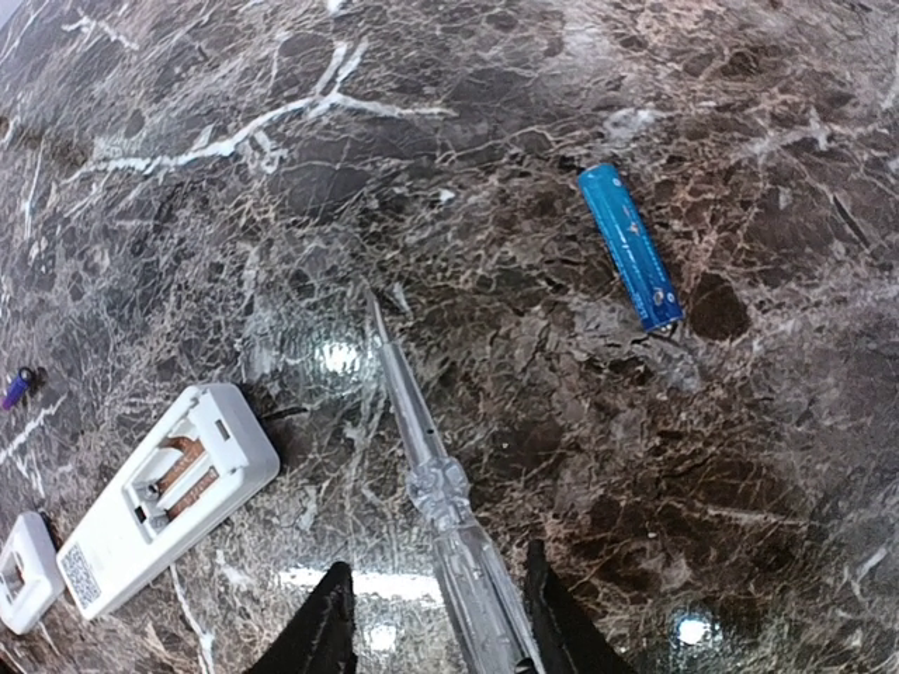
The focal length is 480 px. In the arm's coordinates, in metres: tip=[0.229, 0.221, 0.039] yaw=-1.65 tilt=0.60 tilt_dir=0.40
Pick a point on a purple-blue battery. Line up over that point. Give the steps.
Purple-blue battery: at (23, 379)
Spot straight below the gripper: (472, 538)
Gap right in the picture ≈ -0.250 m
Gap up in the picture ≈ 0.039 m
Picture right, in the arm's axes = (cos(yaw), sin(yaw)) = (cos(-1.65), sin(-1.65)) = (-0.079, -0.997)
Picture up, in the arm's axes = (-sin(yaw), cos(yaw)) = (0.997, -0.079)
Move = gap right · picture right + gap up · picture up = -0.250 · (-0.079, -0.997) + 0.039 · (0.997, -0.079) = (0.059, 0.246) m
Target = tip + move = (0.229, 0.221) + (0.059, 0.246) = (0.288, 0.467) m
Length of the move = √(0.059² + 0.246²) = 0.253 m
Lined up before the move (within 0.02 m)? 0.253 ≥ 0.02, so no
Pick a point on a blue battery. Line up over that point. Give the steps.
Blue battery: at (632, 249)
Spot straight below the gripper: (472, 538)
Gap right in the picture ≈ 0.041 m
Gap up in the picture ≈ 0.073 m
Picture right, in the arm's axes = (cos(yaw), sin(yaw)) = (cos(-1.65), sin(-1.65)) = (-0.079, -0.997)
Picture up, in the arm's axes = (-sin(yaw), cos(yaw)) = (0.997, -0.079)
Move = gap right · picture right + gap up · picture up = 0.041 · (-0.079, -0.997) + 0.073 · (0.997, -0.079) = (0.070, -0.047) m
Target = tip + move = (0.229, 0.221) + (0.070, -0.047) = (0.299, 0.174) m
Length of the move = √(0.070² + (-0.047)²) = 0.084 m
Lined up before the move (within 0.02 m)? 0.084 ≥ 0.02, so no
